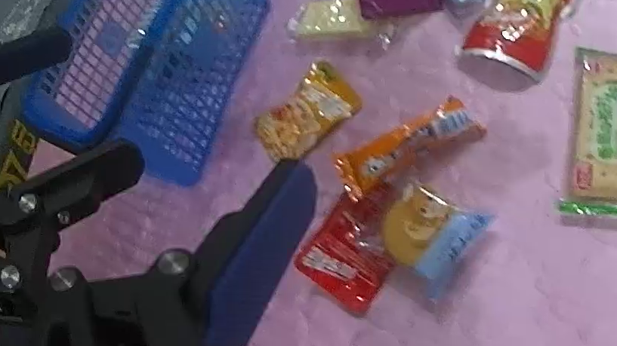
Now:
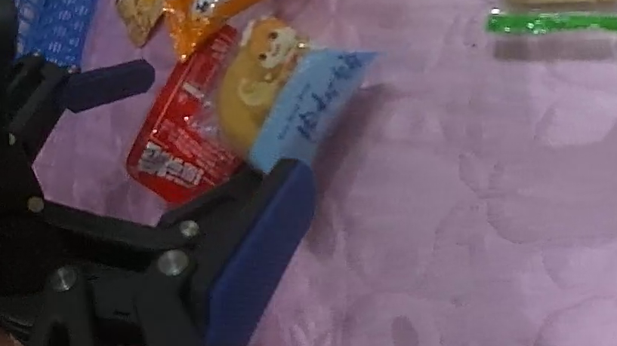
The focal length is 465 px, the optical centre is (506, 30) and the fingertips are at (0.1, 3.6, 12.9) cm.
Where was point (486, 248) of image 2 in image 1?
[548, 325]
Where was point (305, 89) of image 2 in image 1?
[455, 234]
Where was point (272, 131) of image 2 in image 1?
[432, 255]
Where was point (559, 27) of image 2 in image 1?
[597, 211]
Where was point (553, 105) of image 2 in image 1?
[590, 252]
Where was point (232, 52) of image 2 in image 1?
[388, 200]
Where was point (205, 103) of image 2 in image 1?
[360, 227]
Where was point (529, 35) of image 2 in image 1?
[579, 214]
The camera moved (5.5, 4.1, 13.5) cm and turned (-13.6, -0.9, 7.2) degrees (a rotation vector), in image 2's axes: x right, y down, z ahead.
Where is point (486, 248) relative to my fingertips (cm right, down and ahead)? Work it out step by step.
Same point in image 1: (548, 325)
Lens distortion: too large to triangulate
Depth ≈ 14.5 cm
Right of the camera ≈ -0.7 cm
Down from the camera ≈ 7.4 cm
From the fingertips = (right, down, depth) − fingertips = (-0.7, 7.4, 14.5) − (0.1, 3.6, 12.9) = (-0.8, 3.8, 1.6) cm
Between the fingers? no
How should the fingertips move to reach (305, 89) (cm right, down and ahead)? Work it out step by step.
Same point in image 1: (455, 234)
Lens distortion: large, but it has little effect on this depth
Corrected for the turn = (455, 234) rotated by (13.6, 0.9, -7.2) degrees = (483, 117)
Shift in x = 483 − 305 = 178 px
Pixels from centre = 483 − 506 = -23 px
Depth = (focal length × move right − pixels from centre × move ahead) / shift = (465 × 5.5 − (-23) × 13.5) / 178 = (2557.5 − (-310.5)) / 178 = 2868 / 178 = 16.1 cm
Right of the camera ≈ -7.5 cm
Down from the camera ≈ 2.2 cm
From the fingertips = (right, down, depth) − fingertips = (-7.5, 2.2, 16.1) − (0.1, 3.6, 12.9) = (-7.6, -1.4, 3.2) cm
Between the fingers? no
